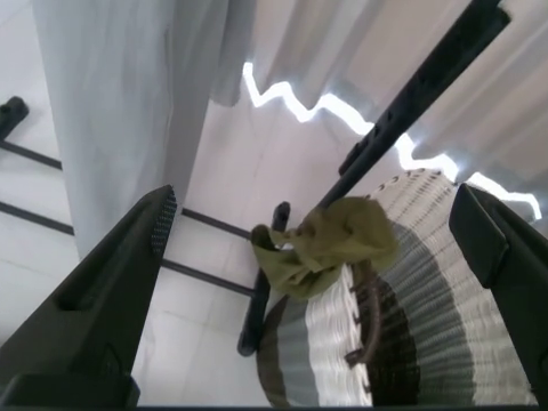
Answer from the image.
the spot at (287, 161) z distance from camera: 43 inches
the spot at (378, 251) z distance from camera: 17 inches
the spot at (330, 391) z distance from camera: 19 inches
